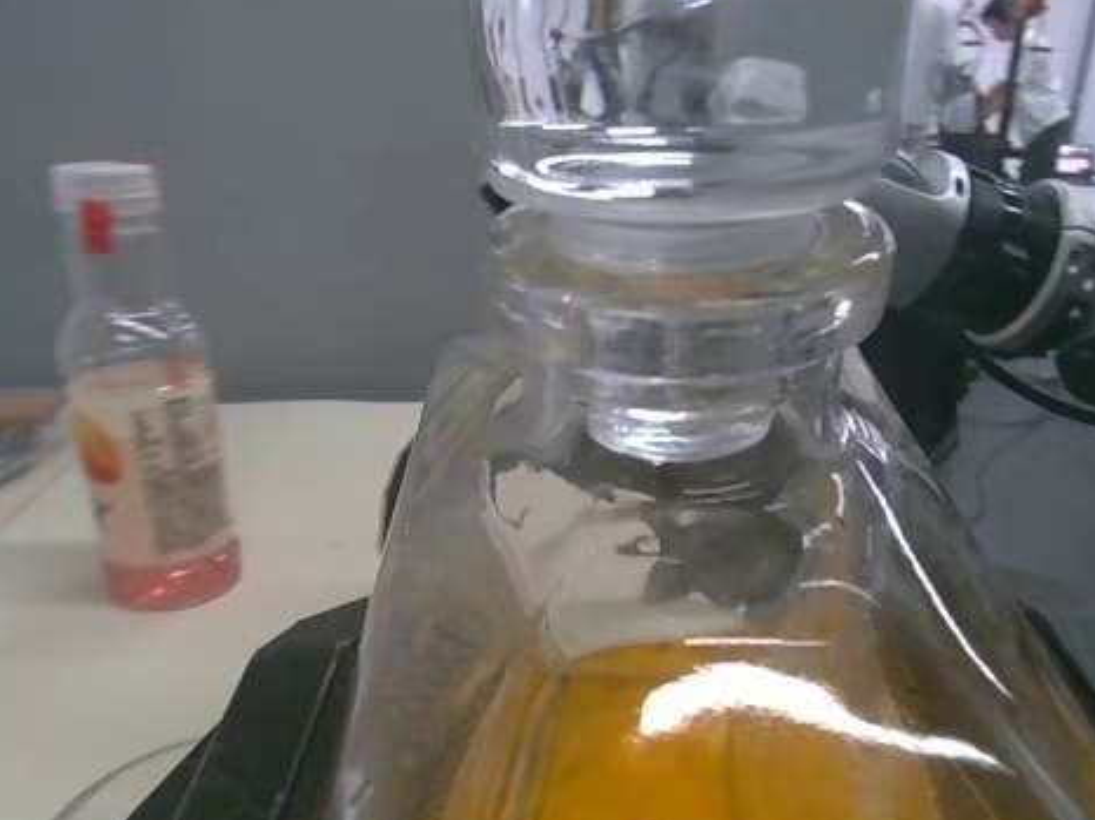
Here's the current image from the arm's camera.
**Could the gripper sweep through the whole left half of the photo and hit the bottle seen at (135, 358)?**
yes

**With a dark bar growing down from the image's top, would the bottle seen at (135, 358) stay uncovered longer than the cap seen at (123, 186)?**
yes

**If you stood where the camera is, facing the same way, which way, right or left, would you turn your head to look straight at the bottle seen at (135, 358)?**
left

